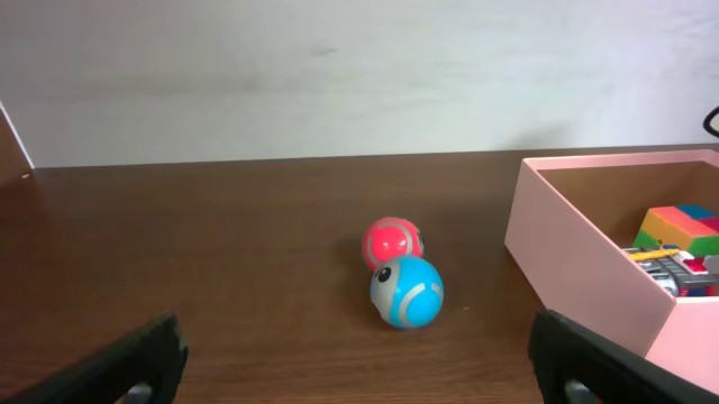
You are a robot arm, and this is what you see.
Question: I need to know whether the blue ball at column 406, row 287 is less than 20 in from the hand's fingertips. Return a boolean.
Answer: true

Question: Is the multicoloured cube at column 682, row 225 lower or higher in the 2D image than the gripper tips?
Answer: higher

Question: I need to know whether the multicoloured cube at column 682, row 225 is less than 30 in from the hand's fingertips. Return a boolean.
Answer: true

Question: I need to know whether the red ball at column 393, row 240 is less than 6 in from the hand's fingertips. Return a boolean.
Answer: false

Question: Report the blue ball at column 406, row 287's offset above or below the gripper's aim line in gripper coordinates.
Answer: down by 4.2 in

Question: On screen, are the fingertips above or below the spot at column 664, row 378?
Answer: above

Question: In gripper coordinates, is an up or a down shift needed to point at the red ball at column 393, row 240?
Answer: down

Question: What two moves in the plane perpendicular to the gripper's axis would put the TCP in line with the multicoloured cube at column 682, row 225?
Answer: right by 11.8 in / down by 3.7 in

